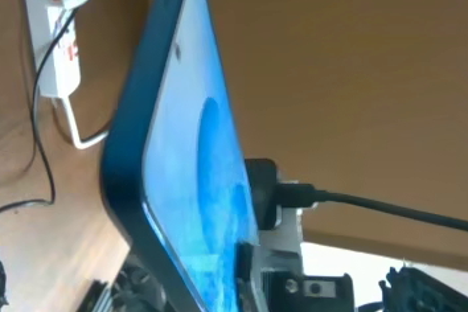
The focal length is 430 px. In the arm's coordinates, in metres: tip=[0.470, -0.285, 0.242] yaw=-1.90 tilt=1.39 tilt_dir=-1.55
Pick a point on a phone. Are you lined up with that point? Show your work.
Phone: at (177, 195)
Going straight down, the gripper lands at: (198, 287)
Offset right in the picture ≈ -0.012 m
Offset up in the picture ≈ 0.025 m
Picture right, in the arm's axes = (cos(yaw), sin(yaw)) = (cos(-1.90), sin(-1.90)) = (-0.323, -0.946)
Picture up, in the arm's axes = (-sin(yaw), cos(yaw)) = (0.946, -0.323)
Move = offset right · picture right + offset up · picture up = -0.012 · (-0.323, -0.946) + 0.025 · (0.946, -0.323) = (0.028, 0.003) m
New position = tip + move = (0.470, -0.285) + (0.028, 0.003) = (0.498, -0.282) m
Length of the move = √(0.028² + 0.003²) = 0.028 m
Lined up (within 0.02 m)? 0.028 ≥ 0.02, so no
